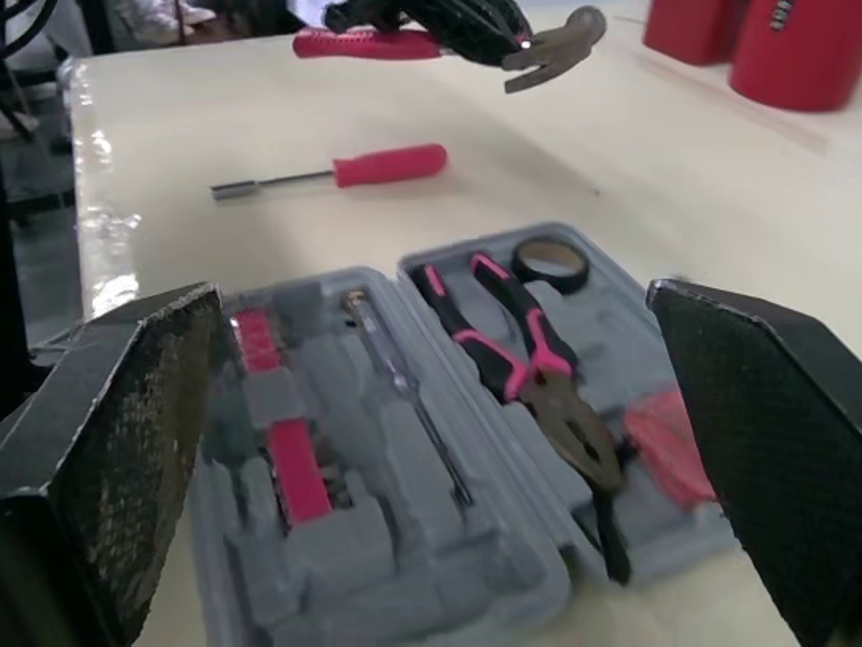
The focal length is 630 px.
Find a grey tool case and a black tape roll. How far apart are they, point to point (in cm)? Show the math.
Grey tool case: at (405, 566), depth ≈ 22.0 cm
Black tape roll: at (547, 257), depth ≈ 35.7 cm
Offset across the image ≈ 14.2 cm
Depth offset = 35.7 - 22.0 = 13.7 cm
Total distance = sqrt(offset across the image^2 + depth offset^2) = sqrt(14.2^2 + 13.7^2) = 19.7 cm
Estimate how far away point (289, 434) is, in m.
0.256
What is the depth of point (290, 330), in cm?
31.0
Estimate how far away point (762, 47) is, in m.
0.573
